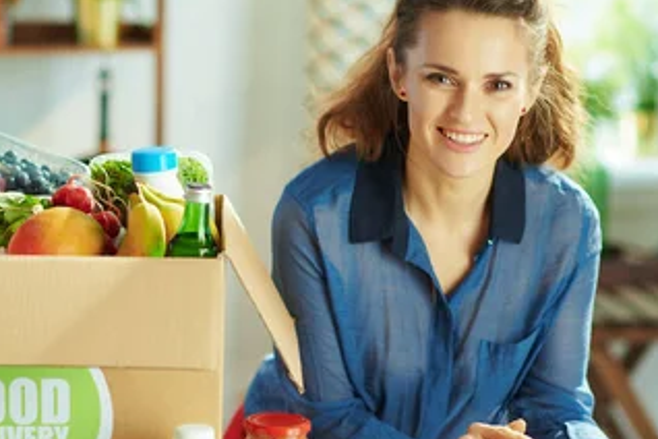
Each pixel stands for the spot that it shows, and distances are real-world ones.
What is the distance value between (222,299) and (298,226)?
0.56 m

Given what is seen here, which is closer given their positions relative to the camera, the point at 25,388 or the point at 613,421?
the point at 25,388

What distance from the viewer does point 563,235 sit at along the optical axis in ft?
7.32

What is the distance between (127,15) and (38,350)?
10.4 feet

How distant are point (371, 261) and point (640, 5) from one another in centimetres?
309

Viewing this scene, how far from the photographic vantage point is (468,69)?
2.05 meters

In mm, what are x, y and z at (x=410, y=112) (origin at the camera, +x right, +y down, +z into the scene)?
(109, -142, 2117)

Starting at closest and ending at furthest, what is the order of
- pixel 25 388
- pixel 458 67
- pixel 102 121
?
pixel 25 388
pixel 458 67
pixel 102 121

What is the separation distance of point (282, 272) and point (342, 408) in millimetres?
210

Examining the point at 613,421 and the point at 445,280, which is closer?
the point at 445,280

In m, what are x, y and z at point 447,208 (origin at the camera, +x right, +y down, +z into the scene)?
(0.17, -0.02, 2.23)

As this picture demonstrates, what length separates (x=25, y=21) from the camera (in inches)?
180

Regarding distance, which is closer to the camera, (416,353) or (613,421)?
(416,353)

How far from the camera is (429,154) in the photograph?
211 centimetres

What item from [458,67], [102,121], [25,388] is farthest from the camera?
[102,121]

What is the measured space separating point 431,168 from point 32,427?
2.59 feet

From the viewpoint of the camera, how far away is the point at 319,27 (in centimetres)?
459

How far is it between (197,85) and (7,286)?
3207 millimetres

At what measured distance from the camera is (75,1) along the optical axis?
4.43 meters

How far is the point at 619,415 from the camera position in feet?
15.7

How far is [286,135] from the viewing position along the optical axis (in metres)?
4.80

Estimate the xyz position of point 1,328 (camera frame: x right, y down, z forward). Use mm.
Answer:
(-337, 111, 1588)

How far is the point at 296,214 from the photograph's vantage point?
7.12 feet
